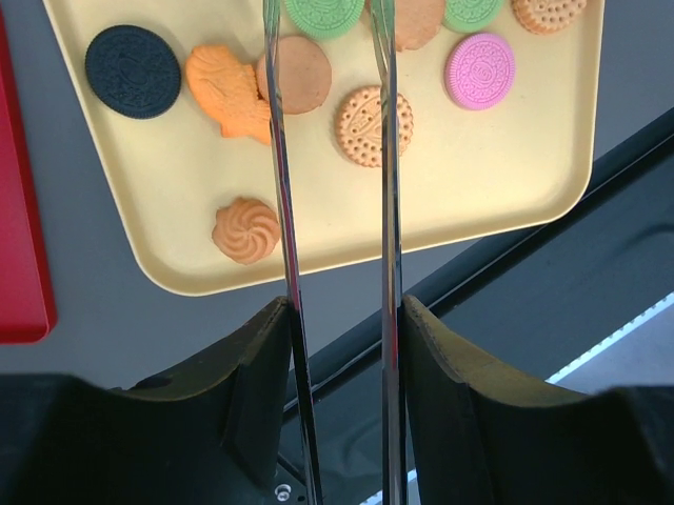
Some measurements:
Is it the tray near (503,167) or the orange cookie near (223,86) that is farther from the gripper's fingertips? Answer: tray
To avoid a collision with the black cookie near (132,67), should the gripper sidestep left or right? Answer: right
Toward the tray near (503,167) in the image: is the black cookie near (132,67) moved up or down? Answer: down
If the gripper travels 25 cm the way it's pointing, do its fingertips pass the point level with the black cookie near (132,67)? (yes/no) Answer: Yes.
